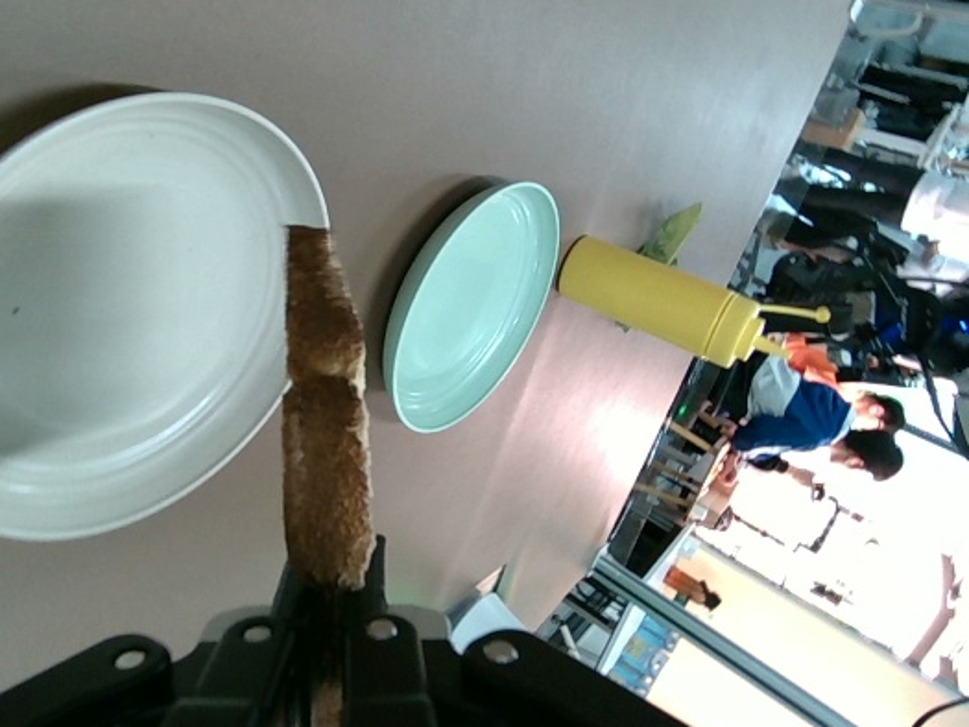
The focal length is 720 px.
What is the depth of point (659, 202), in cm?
84.8
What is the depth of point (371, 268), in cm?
45.5
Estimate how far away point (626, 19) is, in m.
0.581
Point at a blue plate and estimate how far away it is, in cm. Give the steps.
Position in the image: (475, 290)
Edge pixels: (403, 422), (535, 185)
Span in pixels = √((535 − 403)² + (422 − 185)²) = 271 px
Actual span ≈ 20.1 cm
Distance = focal length × actual span / span in pixels = 720 × 20.1 / 271 = 53.4 cm
